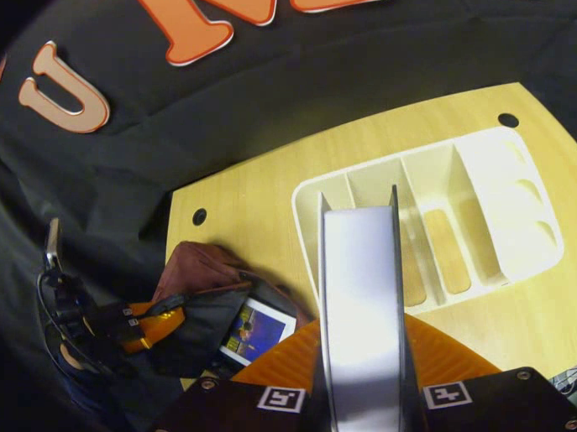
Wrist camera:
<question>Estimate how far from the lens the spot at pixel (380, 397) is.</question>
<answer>Roughly 8.7 cm from the viewpoint.</answer>
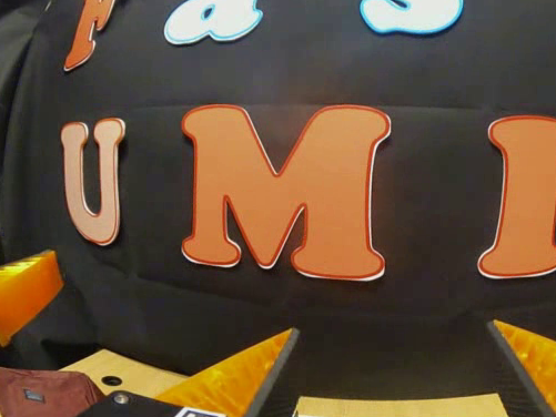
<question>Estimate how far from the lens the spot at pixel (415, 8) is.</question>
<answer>Roughly 45.2 cm from the viewpoint.</answer>
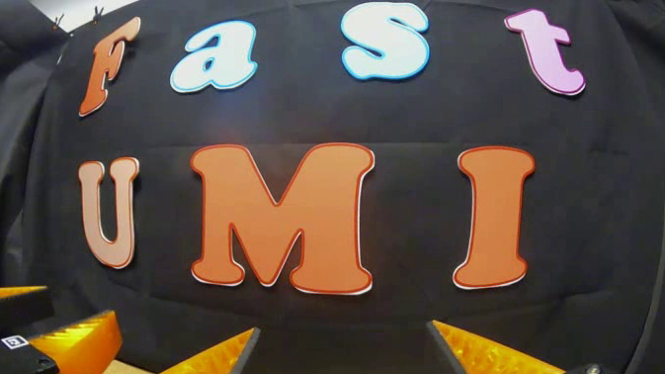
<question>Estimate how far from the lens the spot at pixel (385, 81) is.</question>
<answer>Roughly 54.6 cm from the viewpoint.</answer>
